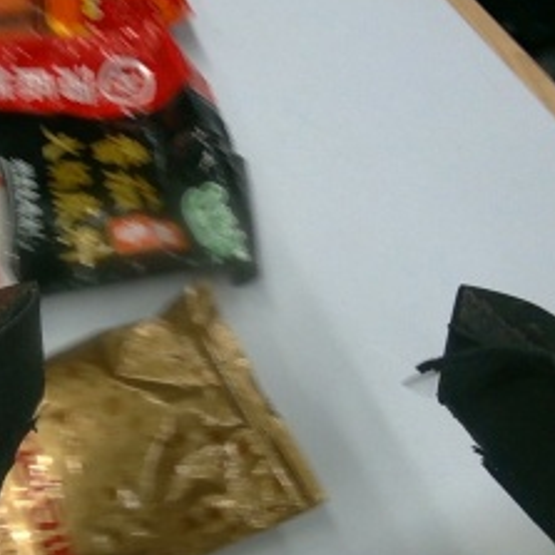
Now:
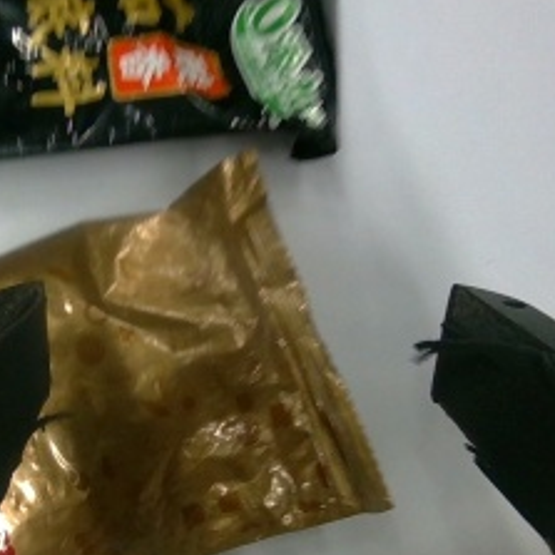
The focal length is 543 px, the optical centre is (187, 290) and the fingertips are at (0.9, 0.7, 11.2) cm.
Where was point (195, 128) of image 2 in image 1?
[169, 267]
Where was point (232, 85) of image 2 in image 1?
[189, 241]
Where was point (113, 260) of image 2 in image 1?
[120, 349]
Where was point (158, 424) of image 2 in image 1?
[159, 453]
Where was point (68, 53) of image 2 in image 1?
[82, 229]
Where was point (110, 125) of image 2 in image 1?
[113, 269]
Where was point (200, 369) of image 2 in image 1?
[185, 415]
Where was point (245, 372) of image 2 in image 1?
[216, 416]
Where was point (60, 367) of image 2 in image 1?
[92, 418]
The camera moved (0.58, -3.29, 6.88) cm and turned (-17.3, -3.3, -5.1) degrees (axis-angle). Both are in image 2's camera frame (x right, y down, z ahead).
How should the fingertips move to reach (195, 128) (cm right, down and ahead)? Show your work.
In image 1: (169, 267)
Lens distortion: small
Corrected for the turn = (169, 267) rotated by (17.3, 3.3, 5.1) degrees = (210, 95)
Shift in y = 95 - 128 = -33 px
Pixels from centre = 95 - 290 = -195 px
Depth = (focal length · move down - pixels from centre · move ahead) / shift = (543 · (-3.29) - (-195) · 6.88) / (-33) = (-1786.47 - (-1341.6)) / (-33) = -444.87 / (-33) = 13.5 cm
Right of the camera = (x - centre x) · depth / focal length = (195 - 187) · 13.5 / 543 = 0.2 cm
Down from the camera = (y - centre y) · depth / focal length = (128 - 290) · 13.5 / 543 = -4.0 cm
From the fingertips = (right, down, depth) - fingertips = (0.2, -4.0, 13.5) - (0.9, 0.7, 11.2) = (-0.7, -4.7, 2.3) cm
Between the fingers? no
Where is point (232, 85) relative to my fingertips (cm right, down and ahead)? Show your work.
In image 1: (189, 241)
Lens distortion: small
Corrected for the turn = (189, 241) rotated by (17.3, 3.3, 5.1) degrees = (234, 67)
Shift in y = 67 - 85 = -18 px
Pixels from centre = 67 - 290 = -223 px
Depth = (focal length · move down - pixels from centre · move ahead) / shift = (543 · (-3.29) - (-223) · 6.88) / (-18) = (-1786.47 - (-1534.24)) / (-18) = -252.23 / (-18) = 14.0 cm
Right of the camera = (x - centre x) · depth / focal length = (232 - 187) · 14.0 / 543 = 1.2 cm
Down from the camera = (y - centre y) · depth / focal length = (85 - 290) · 14.0 / 543 = -5.3 cm
From the fingertips = (right, down, depth) - fingertips = (1.2, -5.3, 14.0) - (0.9, 0.7, 11.2) = (0.3, -6.0, 2.8) cm
Between the fingers? no
